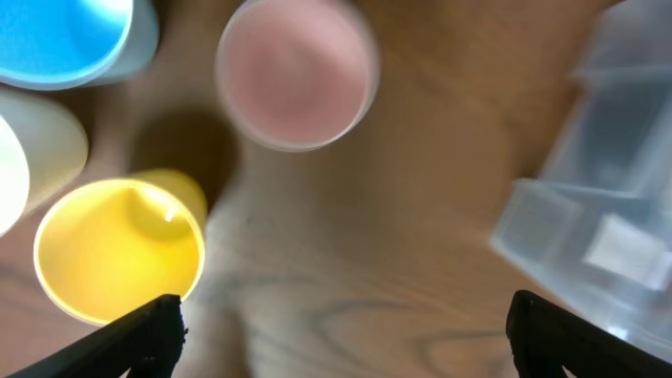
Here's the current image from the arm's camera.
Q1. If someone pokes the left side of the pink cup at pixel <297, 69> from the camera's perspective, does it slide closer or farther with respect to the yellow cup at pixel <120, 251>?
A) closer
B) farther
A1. B

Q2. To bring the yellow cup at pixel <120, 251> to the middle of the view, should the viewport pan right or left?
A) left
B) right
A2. A

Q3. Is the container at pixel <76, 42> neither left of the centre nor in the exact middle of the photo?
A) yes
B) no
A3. B

